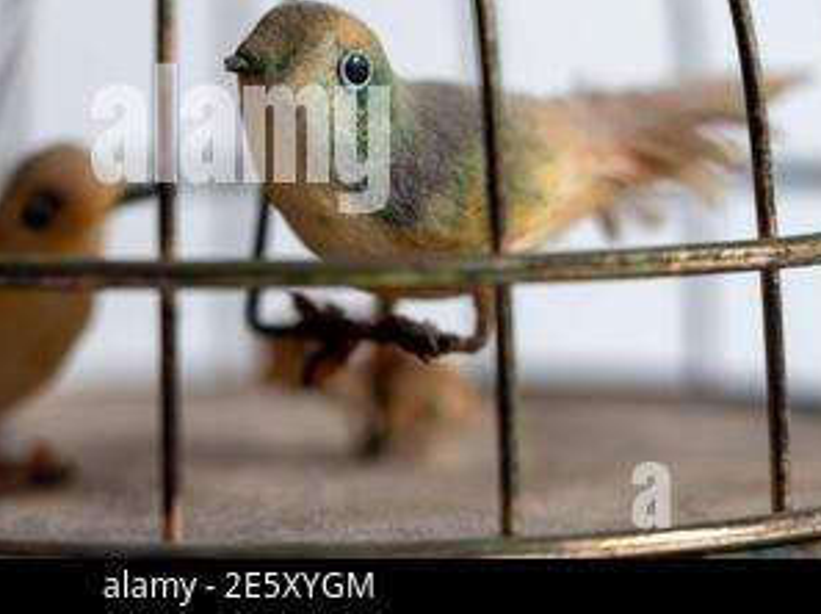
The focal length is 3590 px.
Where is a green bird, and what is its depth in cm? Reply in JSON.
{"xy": [451, 161], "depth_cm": 26.8}
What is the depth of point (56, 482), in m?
0.311
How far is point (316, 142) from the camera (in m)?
0.259
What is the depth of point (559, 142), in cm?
28.0
